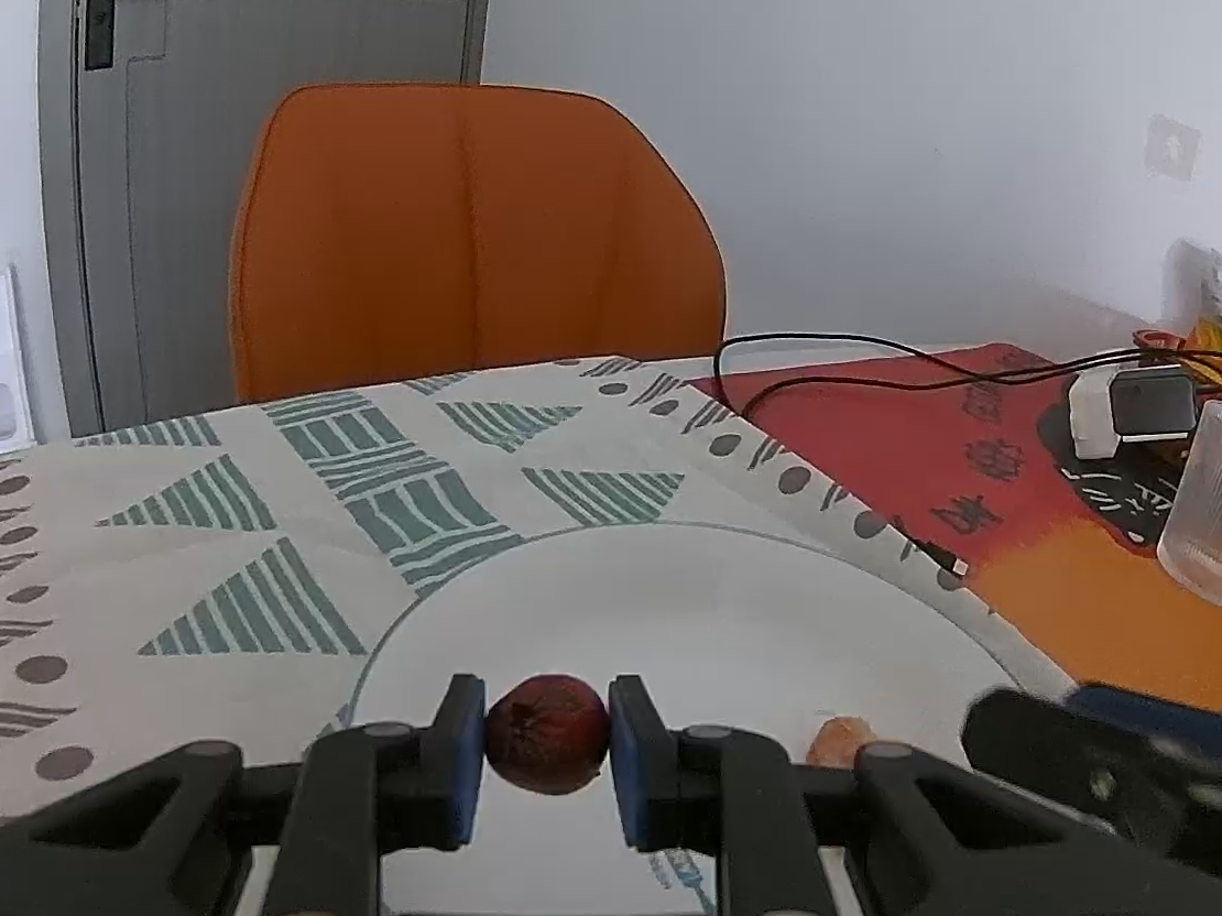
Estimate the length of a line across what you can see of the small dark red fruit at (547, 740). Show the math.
Physical size ≈ 2.0 cm
Endpoints: (547, 674), (547, 794)
Apparent size = 794 − 674 = 120 px
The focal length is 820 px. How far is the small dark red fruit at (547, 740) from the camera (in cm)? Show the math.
Distance = focal length × physical size / apparent size = 820 × 2.0 / 120 = 13.7 cm
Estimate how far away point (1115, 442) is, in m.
0.49
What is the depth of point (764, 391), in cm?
51.8
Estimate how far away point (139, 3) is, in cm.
112.5
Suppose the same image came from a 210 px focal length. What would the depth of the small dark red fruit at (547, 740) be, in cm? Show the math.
Distance = focal length × physical size / apparent size = 210 × 2.0 / 120 = 3.5 cm
